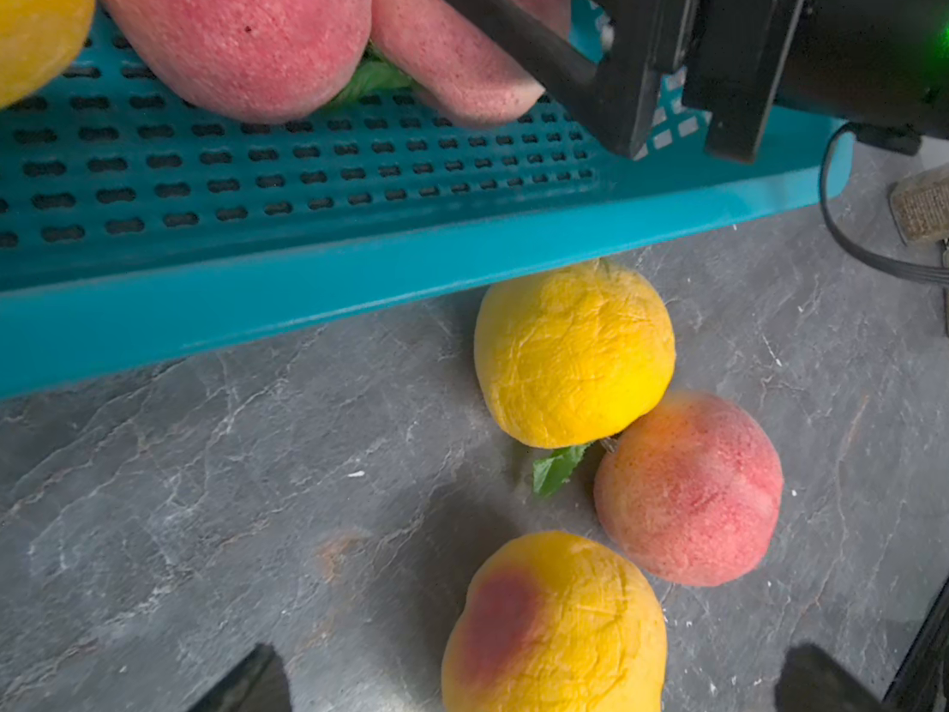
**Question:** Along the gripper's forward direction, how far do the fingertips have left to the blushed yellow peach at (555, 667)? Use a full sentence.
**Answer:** The along-axis distance from the fingertips to the blushed yellow peach at (555, 667) works out to 51 mm.

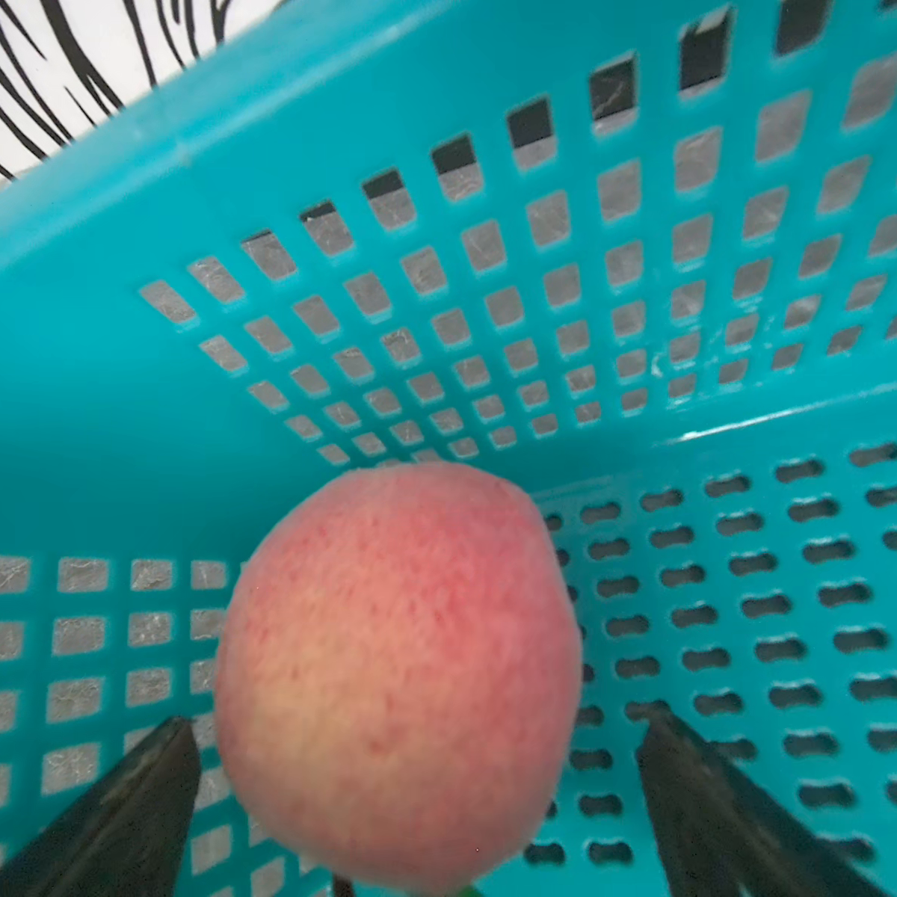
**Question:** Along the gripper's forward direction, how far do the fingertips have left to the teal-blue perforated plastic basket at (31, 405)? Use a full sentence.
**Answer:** The along-axis distance from the fingertips to the teal-blue perforated plastic basket at (31, 405) works out to 20 mm.

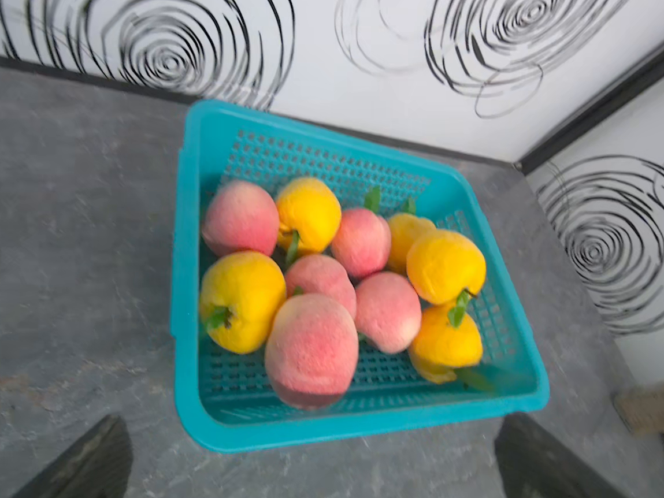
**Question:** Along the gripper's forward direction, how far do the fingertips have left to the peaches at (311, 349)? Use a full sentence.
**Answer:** The along-axis distance from the fingertips to the peaches at (311, 349) works out to 145 mm.

